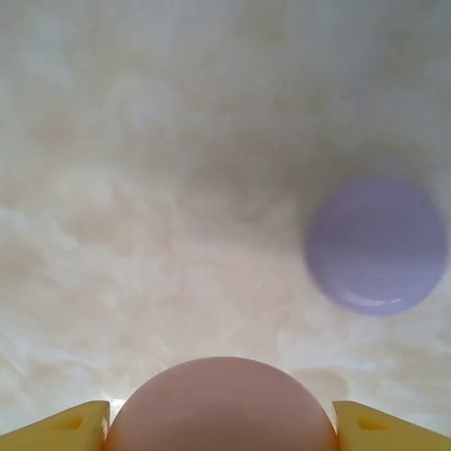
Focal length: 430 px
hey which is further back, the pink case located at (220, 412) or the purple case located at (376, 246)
The purple case.
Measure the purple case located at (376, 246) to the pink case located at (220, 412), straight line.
About 9.1 cm.
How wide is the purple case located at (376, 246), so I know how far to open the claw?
About 4.7 cm.
